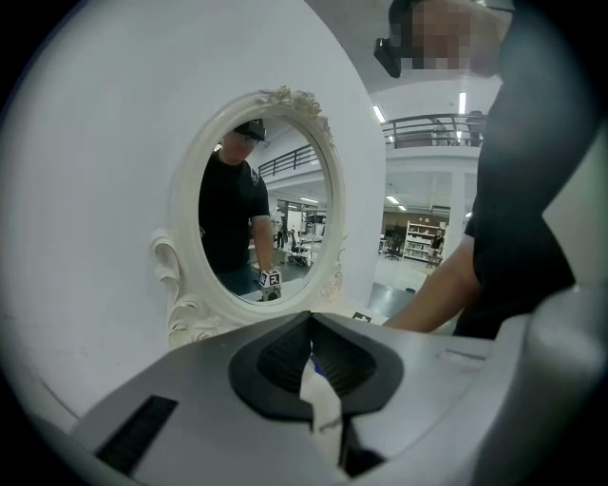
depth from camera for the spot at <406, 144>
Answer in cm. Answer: 235 cm.
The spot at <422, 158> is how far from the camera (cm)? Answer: 208 cm.
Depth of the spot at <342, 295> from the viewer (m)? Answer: 0.71 m.
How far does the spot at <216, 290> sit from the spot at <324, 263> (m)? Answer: 0.40 m.
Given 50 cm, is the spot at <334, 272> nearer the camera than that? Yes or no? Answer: No.
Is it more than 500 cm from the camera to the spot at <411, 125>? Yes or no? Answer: No.
